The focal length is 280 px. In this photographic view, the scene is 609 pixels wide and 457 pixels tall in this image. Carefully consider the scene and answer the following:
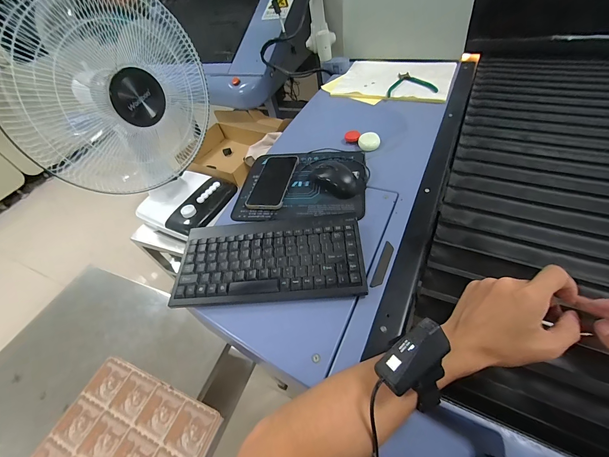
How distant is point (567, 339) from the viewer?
10.16 inches

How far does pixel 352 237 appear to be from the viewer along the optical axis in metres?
0.433

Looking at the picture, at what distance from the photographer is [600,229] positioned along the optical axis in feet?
1.411

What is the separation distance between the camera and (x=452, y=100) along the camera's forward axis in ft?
2.265

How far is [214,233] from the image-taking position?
48.4 centimetres

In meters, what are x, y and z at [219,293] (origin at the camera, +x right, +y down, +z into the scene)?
(-0.128, 0.097, 0.412)

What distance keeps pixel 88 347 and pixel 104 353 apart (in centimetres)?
6.1

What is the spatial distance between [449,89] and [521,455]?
757mm

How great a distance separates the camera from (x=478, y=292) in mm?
302

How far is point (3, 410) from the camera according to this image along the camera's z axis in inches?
25.28

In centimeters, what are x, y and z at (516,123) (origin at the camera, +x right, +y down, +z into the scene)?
(48.4, -23.9, 63.0)

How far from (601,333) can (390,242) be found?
9.67 inches

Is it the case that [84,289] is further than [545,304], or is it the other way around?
[84,289]

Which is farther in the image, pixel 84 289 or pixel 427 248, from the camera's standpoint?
pixel 84 289

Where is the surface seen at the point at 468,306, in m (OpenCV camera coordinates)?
(0.180, 0.085, 0.303)

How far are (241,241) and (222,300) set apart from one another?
0.330 feet

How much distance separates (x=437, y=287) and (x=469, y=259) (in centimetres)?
7.2

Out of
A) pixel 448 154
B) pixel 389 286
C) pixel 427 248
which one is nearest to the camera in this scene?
pixel 389 286

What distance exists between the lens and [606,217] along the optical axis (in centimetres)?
43.0

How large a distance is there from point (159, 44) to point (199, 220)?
0.489 meters

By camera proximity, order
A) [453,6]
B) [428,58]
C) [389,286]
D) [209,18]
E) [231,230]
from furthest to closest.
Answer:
[209,18]
[428,58]
[453,6]
[231,230]
[389,286]

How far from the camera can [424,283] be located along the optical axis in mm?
407

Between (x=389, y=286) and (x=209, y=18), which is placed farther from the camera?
(x=209, y=18)
